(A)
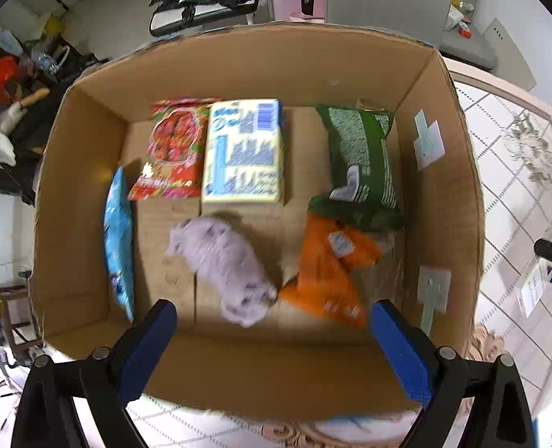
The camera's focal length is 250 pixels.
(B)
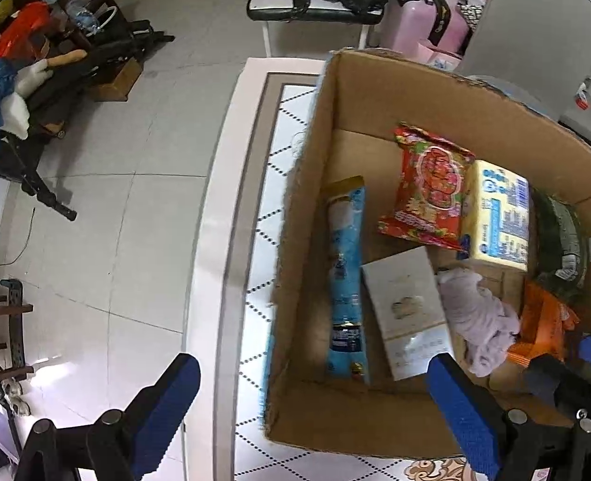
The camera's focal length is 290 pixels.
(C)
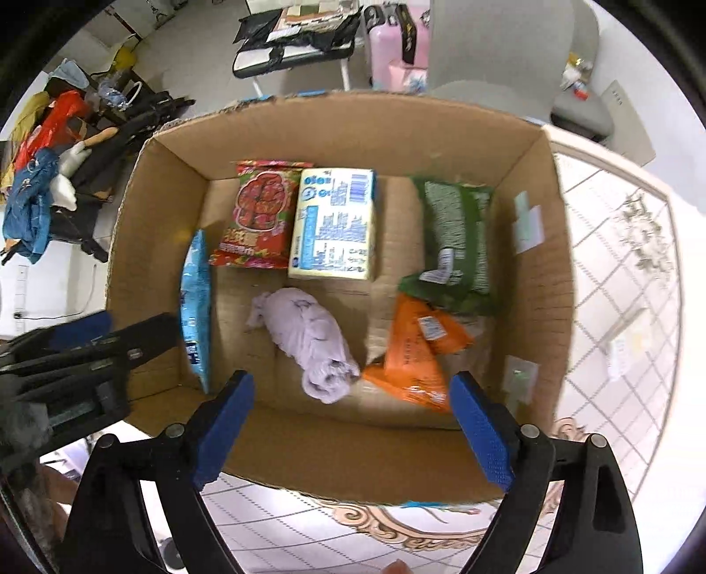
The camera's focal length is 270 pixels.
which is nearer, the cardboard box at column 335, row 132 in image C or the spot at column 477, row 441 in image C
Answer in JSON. {"answer": "spot at column 477, row 441 in image C"}
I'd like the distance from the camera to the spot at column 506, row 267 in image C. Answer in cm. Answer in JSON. {"answer_cm": 21.3}
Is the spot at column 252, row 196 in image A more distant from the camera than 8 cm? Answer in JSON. {"answer": true}
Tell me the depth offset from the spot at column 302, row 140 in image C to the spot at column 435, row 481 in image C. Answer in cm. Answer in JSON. {"answer_cm": -5.0}
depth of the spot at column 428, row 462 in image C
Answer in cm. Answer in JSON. {"answer_cm": 16.5}
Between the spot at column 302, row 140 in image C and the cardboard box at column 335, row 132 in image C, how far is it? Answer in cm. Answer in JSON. {"answer_cm": 3.0}
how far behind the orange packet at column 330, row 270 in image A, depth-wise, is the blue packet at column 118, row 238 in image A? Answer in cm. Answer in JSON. {"answer_cm": 4.5}
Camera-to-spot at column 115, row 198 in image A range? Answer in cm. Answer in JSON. {"answer_cm": 20.8}
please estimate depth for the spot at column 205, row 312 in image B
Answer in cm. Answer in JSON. {"answer_cm": 25.2}
